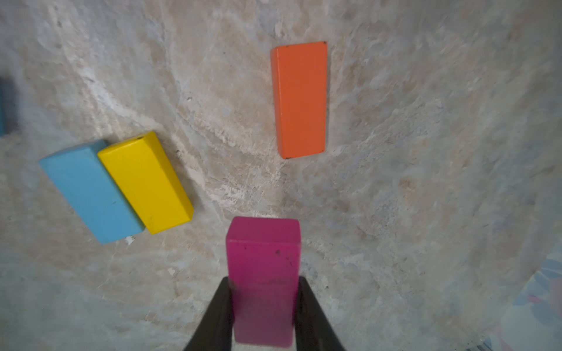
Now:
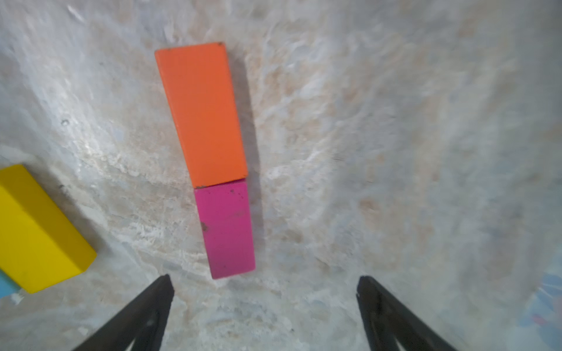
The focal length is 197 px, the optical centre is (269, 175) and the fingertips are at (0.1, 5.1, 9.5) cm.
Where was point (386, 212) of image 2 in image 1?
[420, 191]
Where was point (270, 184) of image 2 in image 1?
[332, 160]
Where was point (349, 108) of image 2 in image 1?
[406, 99]
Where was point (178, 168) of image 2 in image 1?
[265, 142]
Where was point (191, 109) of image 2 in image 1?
[293, 94]
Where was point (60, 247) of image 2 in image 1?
[178, 199]
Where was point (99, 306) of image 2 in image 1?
[186, 252]
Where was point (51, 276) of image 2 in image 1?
[169, 221]
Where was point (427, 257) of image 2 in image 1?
[447, 234]
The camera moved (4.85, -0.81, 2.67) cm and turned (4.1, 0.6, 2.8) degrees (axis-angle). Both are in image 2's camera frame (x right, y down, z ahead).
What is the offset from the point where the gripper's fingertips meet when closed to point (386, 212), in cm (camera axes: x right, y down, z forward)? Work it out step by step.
In image 1: (420, 191)
Lens distortion: small
With the camera's turn undone = (420, 191) rotated by (-4.1, -0.6, -2.8) degrees = (419, 198)
Disparity in x = 419 - 386 = 33 px
Pixels from centre = 419 - 269 = 150 px
Depth = (focal length * move right - pixels from centre * move ahead) / disparity = (197 * 4.85 - 150 * 2.67) / 33 = (955.45 - 400.5) / 33 = 554.95 / 33 = 16.8 cm
Right of the camera ≈ 10.0 cm
Down from the camera ≈ 2.9 cm
From the fingertips = (right, down, depth) - fingertips = (10.0, 2.9, 16.8) - (0.1, 5.1, 9.5) = (9.9, -2.2, 7.3) cm
Is that point where the fingertips would close? no
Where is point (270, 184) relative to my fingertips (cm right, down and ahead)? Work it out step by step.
In image 1: (332, 160)
Lens distortion: small
With the camera's turn undone = (332, 160) rotated by (-4.1, -0.6, -2.8) degrees = (329, 171)
Disparity in x = 329 - 270 = 59 px
Pixels from centre = 329 - 269 = 60 px
Depth = (focal length * move right - pixels from centre * move ahead) / disparity = (197 * 4.85 - 60 * 2.67) / 59 = (955.45 - 160.2) / 59 = 795.25 / 59 = 13.5 cm
Right of the camera = (x - centre x) * depth / focal length = (270 - 269) * 13.5 / 197 = 0.1 cm
Down from the camera = (y - centre y) * depth / focal length = (184 - 175) * 13.5 / 197 = 0.6 cm
From the fingertips = (right, down, depth) - fingertips = (0.1, 0.6, 13.5) - (0.1, 5.1, 9.5) = (0.0, -4.5, 4.0) cm
Is that point where the fingertips would close? no
